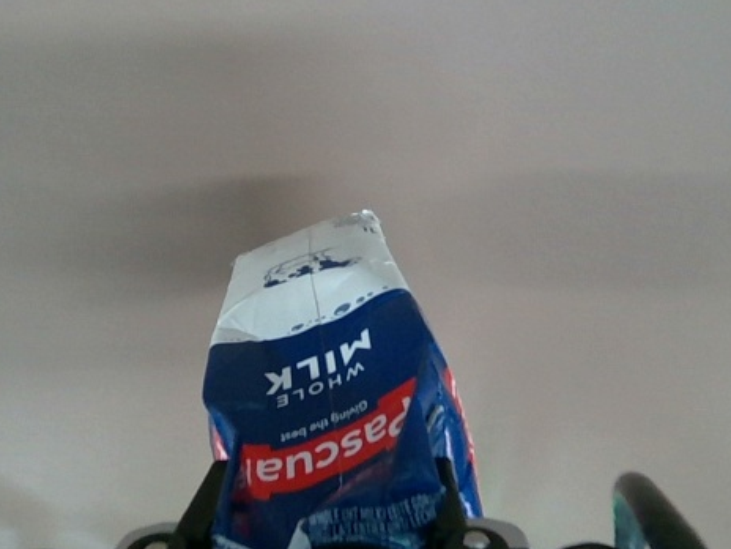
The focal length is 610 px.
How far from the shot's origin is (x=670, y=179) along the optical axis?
0.454 m

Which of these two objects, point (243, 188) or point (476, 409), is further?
point (476, 409)

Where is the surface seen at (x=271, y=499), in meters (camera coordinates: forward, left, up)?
(0.128, 0.020, -0.047)

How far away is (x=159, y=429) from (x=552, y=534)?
0.417 metres

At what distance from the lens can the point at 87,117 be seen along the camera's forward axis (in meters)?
0.421

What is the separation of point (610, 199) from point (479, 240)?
103 millimetres

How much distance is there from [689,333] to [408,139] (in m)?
0.304

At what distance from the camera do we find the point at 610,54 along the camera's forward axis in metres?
0.409

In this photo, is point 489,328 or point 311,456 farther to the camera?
point 489,328

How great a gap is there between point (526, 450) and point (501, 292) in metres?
0.182

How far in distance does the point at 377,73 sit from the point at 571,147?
0.151 metres

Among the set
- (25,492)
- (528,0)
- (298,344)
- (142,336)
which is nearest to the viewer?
(298,344)

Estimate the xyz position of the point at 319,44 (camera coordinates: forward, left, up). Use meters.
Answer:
(0.402, 0.031, 0.152)

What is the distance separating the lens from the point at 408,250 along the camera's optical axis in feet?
1.567

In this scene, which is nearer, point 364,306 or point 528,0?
point 364,306

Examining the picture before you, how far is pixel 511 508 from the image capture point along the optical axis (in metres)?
0.625

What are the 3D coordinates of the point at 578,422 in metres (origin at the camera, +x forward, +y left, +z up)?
(0.570, -0.200, -0.138)

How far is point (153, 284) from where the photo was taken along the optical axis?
1.598 feet

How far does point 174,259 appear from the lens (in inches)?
18.76

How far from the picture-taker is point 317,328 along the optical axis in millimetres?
161

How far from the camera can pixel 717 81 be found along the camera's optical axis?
0.420m

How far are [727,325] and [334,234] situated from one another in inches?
17.72

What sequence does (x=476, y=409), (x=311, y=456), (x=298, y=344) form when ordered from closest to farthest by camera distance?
(x=311, y=456)
(x=298, y=344)
(x=476, y=409)
